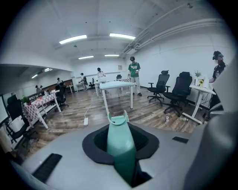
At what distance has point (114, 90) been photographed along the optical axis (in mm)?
3897

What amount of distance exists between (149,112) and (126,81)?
263.6 centimetres

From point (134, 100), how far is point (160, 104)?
959 mm

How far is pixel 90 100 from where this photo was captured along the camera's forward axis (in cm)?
251.4

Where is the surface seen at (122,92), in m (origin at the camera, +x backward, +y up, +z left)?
(-3.387, 0.151, -0.197)

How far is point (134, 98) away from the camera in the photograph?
232.5cm

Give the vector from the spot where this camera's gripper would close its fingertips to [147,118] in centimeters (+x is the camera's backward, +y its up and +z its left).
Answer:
(-104.2, -49.3, -62.6)

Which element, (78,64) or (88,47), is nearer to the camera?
(88,47)

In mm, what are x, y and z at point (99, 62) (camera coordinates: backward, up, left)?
(-5103, 3290, 2013)

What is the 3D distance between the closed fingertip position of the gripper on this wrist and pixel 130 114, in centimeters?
137.3

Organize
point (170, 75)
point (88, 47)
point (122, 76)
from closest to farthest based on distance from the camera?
point (170, 75) → point (88, 47) → point (122, 76)

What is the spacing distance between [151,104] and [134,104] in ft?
1.870

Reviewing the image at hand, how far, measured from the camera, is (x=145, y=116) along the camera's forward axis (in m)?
1.230

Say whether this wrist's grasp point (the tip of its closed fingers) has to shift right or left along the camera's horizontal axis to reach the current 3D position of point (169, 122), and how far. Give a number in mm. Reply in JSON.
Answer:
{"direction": "right", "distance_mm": 1047}

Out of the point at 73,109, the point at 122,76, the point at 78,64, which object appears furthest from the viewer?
the point at 122,76

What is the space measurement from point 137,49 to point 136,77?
2.623 metres

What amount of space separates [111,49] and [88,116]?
5.183 metres

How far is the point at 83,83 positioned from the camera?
471.3cm

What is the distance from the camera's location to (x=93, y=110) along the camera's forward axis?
165.5cm

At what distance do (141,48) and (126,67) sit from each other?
277.7cm

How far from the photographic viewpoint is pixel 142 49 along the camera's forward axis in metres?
3.221

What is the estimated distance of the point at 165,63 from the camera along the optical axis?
207.7cm

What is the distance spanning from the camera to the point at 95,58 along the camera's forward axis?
190.66 inches

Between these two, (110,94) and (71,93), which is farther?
(71,93)

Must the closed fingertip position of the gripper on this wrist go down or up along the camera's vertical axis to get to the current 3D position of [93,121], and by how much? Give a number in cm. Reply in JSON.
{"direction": "down", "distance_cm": 58.8}

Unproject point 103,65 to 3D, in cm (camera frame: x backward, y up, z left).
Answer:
(-531.3, 307.2, 166.1)
